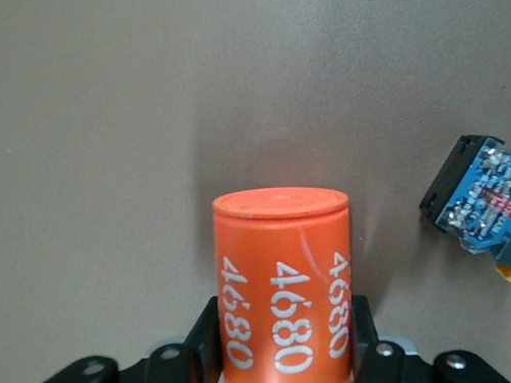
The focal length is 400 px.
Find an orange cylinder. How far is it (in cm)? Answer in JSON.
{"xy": [282, 302], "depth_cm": 11.9}
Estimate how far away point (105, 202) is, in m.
0.164
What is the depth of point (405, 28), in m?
0.147
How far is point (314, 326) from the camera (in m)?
0.122
